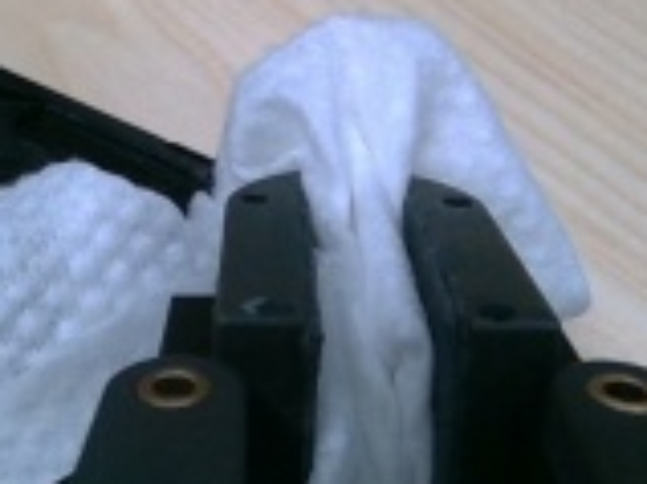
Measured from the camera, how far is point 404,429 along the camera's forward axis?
8.4cm

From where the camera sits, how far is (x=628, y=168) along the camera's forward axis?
0.176 metres

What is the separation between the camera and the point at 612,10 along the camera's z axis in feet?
0.646

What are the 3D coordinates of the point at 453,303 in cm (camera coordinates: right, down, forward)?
(1.1, 0.5, 7.6)

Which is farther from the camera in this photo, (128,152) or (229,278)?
(128,152)

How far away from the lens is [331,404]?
8.3cm

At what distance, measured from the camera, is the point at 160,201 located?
0.105 m

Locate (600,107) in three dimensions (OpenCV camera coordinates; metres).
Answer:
(0.056, -0.028, 0.183)

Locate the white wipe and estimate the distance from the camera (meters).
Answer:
(376,201), 0.096 meters

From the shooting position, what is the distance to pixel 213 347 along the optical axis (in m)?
0.073

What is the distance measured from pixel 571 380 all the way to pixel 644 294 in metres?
0.099

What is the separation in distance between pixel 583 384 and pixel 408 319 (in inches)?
0.80

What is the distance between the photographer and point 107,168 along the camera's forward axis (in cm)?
11.6

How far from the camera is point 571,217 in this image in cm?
16.9

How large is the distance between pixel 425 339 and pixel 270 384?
1.8 centimetres

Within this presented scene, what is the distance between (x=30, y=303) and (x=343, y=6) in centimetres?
11.9

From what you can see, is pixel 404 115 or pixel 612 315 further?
pixel 612 315

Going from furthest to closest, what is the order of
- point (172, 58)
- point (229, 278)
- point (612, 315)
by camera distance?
1. point (172, 58)
2. point (612, 315)
3. point (229, 278)
